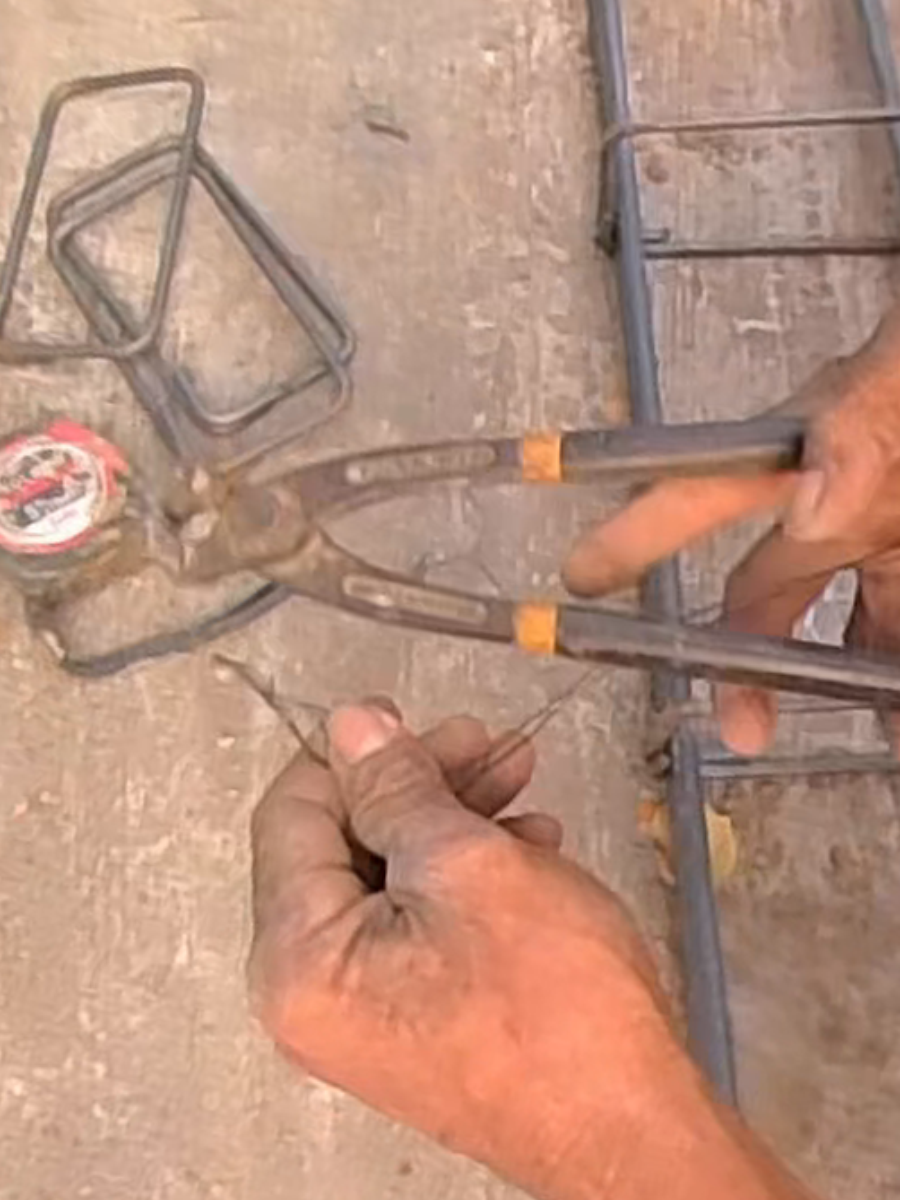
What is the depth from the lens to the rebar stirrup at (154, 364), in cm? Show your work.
Opposite edges: (110, 164), (291, 441)
True size across the view ~ 14.5 cm
Apparent size = sqrt((291 - 110)**2 + (441 - 164)**2) = 331 px
Focal length ~ 1410 px
Depth = focal length * true size / apparent size = 1410 * 14.5 / 331 = 61.8 cm
